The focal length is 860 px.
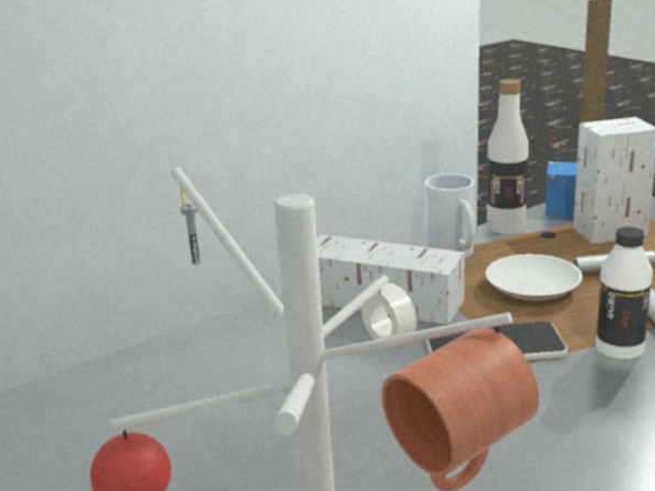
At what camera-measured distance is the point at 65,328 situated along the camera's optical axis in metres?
1.385

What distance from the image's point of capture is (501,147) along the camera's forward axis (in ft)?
4.169

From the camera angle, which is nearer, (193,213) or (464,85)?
(193,213)

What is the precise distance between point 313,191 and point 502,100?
17.45 inches

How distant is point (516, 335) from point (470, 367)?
493mm

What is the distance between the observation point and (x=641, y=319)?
0.953 meters

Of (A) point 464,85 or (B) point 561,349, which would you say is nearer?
(B) point 561,349

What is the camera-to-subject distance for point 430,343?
1012mm

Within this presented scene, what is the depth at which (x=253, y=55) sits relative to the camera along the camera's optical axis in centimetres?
142.5

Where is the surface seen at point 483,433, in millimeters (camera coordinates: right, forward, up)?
(99, 536, -119)

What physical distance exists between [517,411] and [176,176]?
1.137 ft

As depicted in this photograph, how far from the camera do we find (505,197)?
4.260 ft

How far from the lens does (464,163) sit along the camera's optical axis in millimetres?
1774

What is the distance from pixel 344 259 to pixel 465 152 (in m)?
0.749

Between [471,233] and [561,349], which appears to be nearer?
[561,349]

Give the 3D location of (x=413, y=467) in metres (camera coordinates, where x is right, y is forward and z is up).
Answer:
(0.083, 0.817, -0.213)

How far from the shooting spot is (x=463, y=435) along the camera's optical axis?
0.525 m

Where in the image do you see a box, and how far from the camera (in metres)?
(613,177), 1.227 metres
